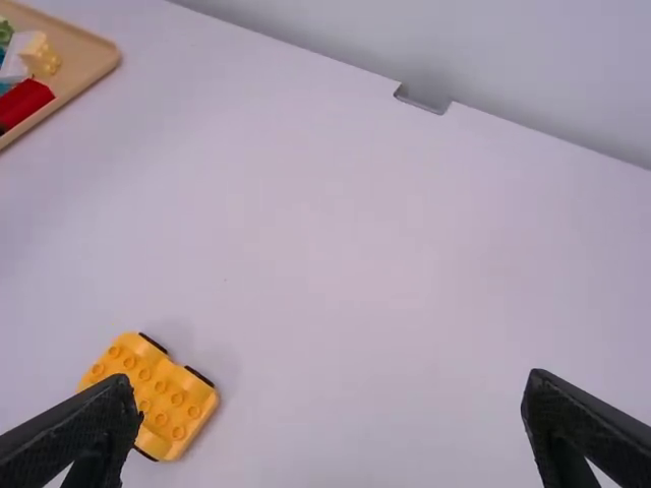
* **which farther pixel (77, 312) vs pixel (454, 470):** pixel (77, 312)
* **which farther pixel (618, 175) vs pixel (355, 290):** pixel (618, 175)
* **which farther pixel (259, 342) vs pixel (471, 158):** pixel (471, 158)
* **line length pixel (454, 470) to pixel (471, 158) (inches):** 11.7
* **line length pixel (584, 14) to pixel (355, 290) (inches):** 12.8
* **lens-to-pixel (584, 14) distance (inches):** 14.2
